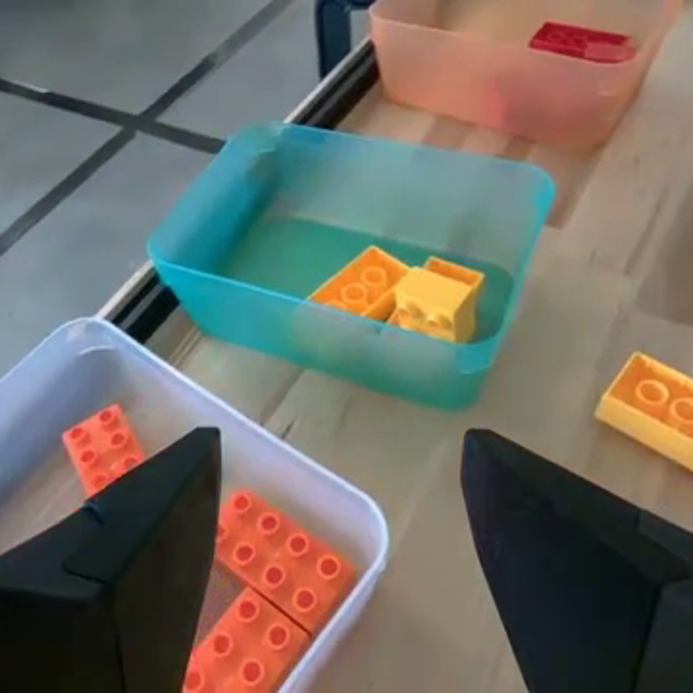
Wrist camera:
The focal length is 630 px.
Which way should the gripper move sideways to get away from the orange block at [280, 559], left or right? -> right
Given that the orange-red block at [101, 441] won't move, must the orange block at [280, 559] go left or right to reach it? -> left
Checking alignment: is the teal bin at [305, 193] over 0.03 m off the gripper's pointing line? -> no
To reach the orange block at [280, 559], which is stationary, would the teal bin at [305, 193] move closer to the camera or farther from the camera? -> closer
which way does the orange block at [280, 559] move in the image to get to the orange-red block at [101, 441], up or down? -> up
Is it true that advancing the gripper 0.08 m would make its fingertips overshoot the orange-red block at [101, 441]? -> no
